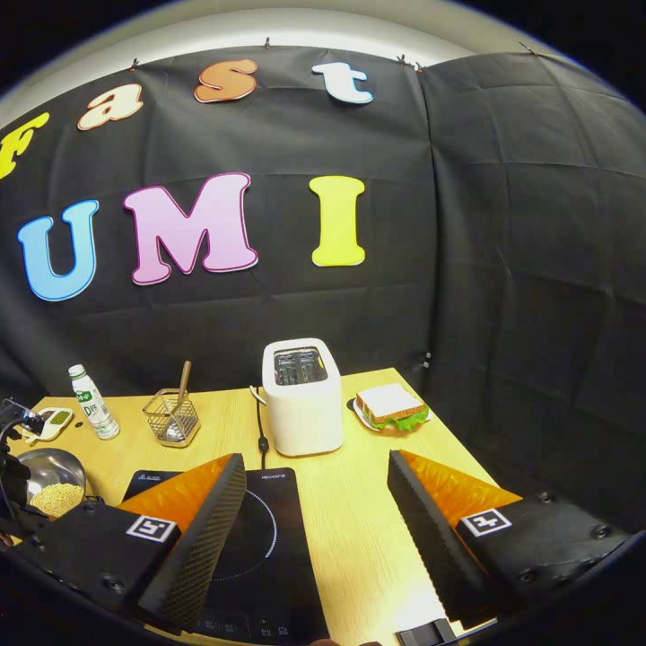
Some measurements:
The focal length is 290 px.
**Width of the toaster please. Give it in meters. A rough figure will do.**
0.12 meters

**Please report the distance between the lens and the sandwich. Give it in meters. A rough figure will do.**
0.52 meters

**Please tell me the depth of the toaster as seen from the camera. Give it in meters. A rough figure will do.**
0.49 meters

**Distance, the toaster at (301, 373) to the sandwich at (388, 406)? Give it in meters. A rough figure will do.**
0.18 meters

